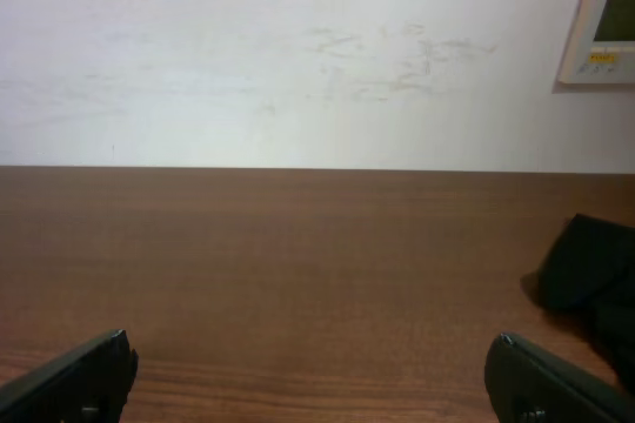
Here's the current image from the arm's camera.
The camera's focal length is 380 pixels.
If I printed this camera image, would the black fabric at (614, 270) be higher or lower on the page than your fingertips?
Higher.
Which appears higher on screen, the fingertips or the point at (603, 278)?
The point at (603, 278).
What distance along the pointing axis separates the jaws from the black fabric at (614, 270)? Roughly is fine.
25 cm.
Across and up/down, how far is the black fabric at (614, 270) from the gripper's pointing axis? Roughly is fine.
Right by 30 cm, down by 14 cm.
